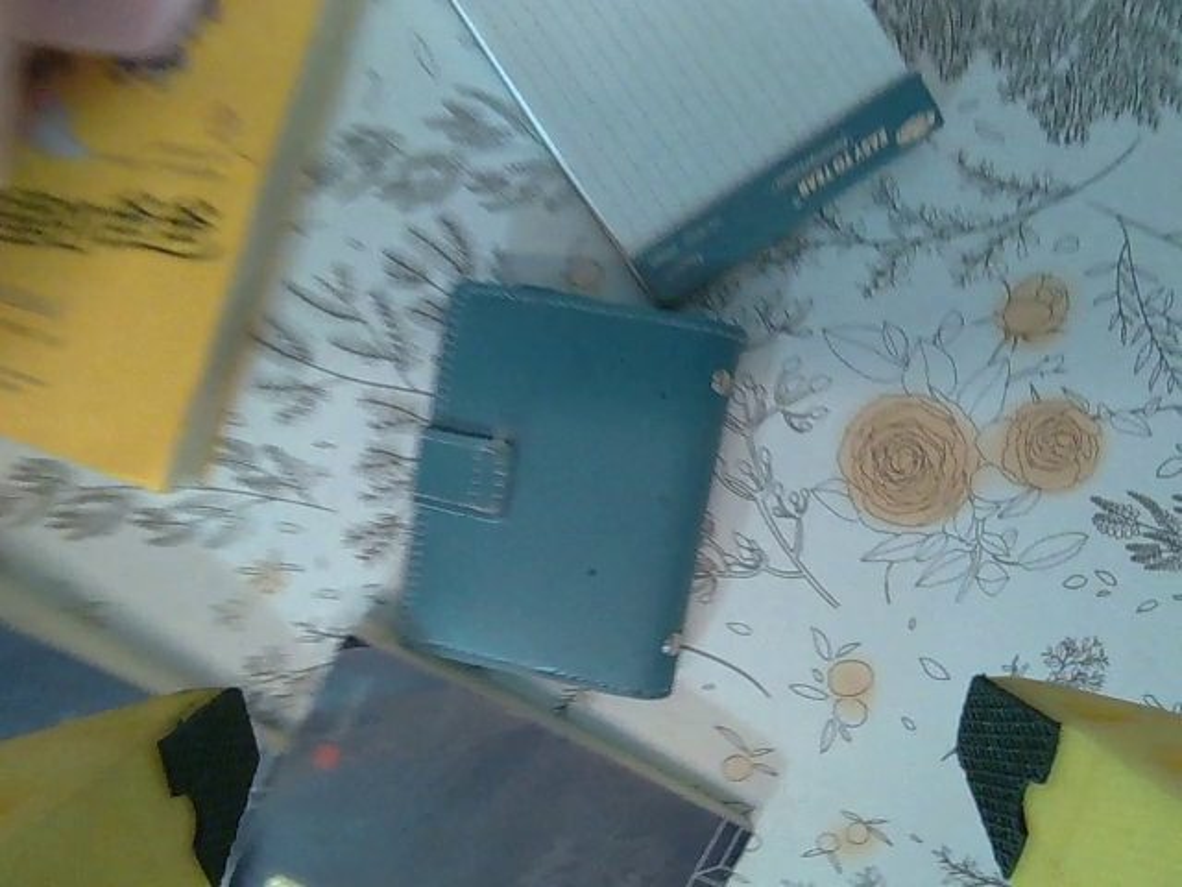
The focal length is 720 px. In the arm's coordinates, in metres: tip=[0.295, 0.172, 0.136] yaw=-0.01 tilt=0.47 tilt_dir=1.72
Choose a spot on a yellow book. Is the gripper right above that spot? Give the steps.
Yellow book: at (144, 204)
Where the gripper would land: (629, 583)
Gap right in the picture ≈ -0.133 m
Gap up in the picture ≈ 0.107 m
Picture right, in the arm's axes = (cos(yaw), sin(yaw)) = (cos(-0.01), sin(-0.01)) = (1.000, -0.010)
Picture up, in the arm's axes = (-sin(yaw), cos(yaw)) = (0.010, 1.000)
Move = gap right × picture right + gap up × picture up = -0.133 × (1.000, -0.010) + 0.107 × (0.010, 1.000) = (-0.132, 0.108) m
New position = tip + move = (0.295, 0.172) + (-0.132, 0.108) = (0.163, 0.280) m
Length of the move = √((-0.132)² + 0.108²) = 0.171 m
Lined up (within 0.02 m)? 0.171 ≥ 0.02, so no
